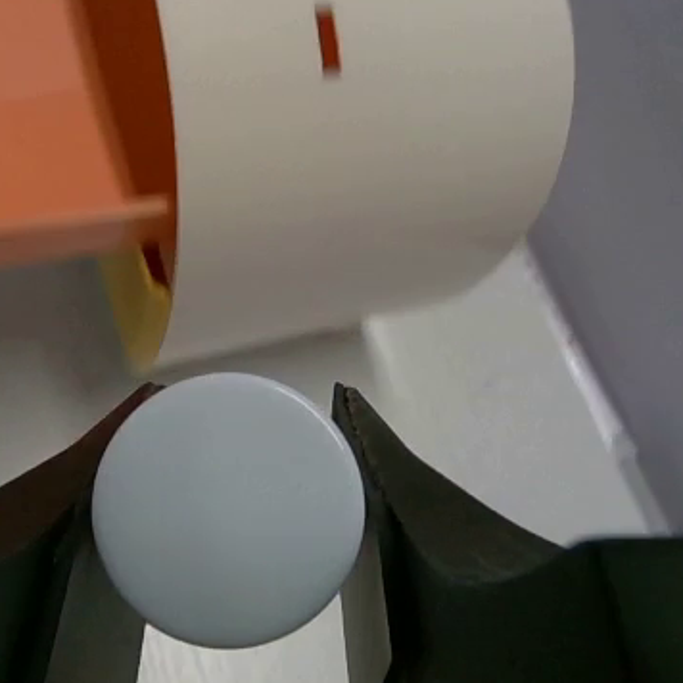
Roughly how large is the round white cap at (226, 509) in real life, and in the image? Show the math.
Actual size ≈ 3.1 cm
Edges: (131, 414), (323, 606)
Apparent size = sqrt((323 - 131)^2 + (606 - 414)^2) = 272 px
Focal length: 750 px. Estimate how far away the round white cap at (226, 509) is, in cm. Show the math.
Distance from the camera = focal length * actual size / apparent size = 750 * 3.1 / 272 = 8.5 cm
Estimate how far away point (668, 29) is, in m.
0.429
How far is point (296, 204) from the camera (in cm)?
26.6
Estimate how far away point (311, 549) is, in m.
0.084
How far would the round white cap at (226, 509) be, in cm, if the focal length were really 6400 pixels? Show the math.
Distance from the camera = focal length * actual size / apparent size = 6400 * 3.1 / 272 = 72.9 cm
